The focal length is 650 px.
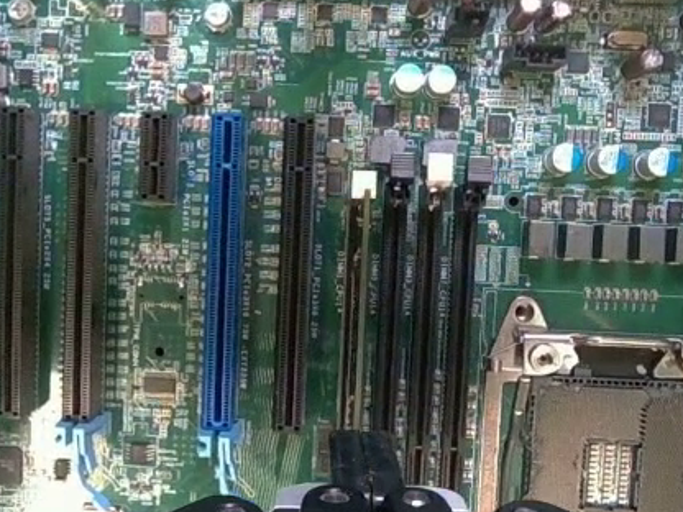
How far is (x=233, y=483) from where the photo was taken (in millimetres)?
188

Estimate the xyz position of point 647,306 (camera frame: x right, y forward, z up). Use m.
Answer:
(0.089, 0.193, -0.015)

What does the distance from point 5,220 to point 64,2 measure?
6.6 cm

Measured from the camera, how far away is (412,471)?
189 millimetres

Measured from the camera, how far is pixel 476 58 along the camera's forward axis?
190mm

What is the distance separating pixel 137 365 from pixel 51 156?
0.219 ft

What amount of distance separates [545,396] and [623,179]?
2.63 inches

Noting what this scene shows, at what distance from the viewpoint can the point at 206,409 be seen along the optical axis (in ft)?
0.60

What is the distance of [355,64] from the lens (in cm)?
18.9

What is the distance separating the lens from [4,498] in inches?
7.43

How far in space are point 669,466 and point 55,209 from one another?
197 mm

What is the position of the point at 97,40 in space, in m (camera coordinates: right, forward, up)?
(-0.072, 0.187, 0.063)

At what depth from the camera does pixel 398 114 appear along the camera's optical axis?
190 millimetres

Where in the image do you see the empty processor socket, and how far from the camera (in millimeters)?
[619, 437], 192 millimeters

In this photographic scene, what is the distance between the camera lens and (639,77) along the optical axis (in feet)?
0.62
